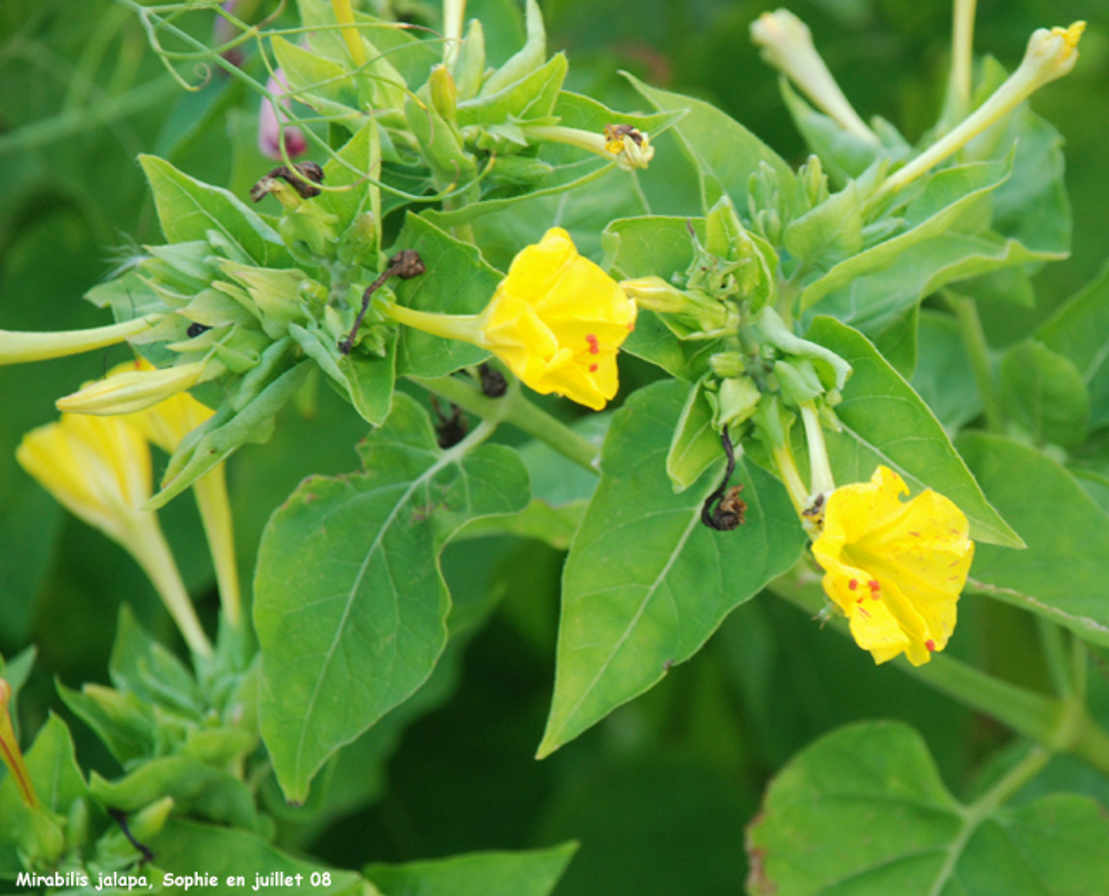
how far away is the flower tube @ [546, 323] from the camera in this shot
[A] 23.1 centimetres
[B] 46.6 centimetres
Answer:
[A]
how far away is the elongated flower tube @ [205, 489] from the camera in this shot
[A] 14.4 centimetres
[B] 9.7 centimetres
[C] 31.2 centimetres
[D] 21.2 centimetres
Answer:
[C]
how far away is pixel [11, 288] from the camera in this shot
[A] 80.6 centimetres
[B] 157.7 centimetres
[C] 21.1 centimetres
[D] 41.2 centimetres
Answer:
[D]
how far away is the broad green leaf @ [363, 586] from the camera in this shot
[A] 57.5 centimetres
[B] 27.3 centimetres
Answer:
[B]
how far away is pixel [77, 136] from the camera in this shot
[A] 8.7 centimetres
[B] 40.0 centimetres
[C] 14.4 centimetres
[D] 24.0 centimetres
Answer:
[B]
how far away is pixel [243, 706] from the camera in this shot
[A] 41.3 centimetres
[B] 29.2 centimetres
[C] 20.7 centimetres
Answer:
[B]
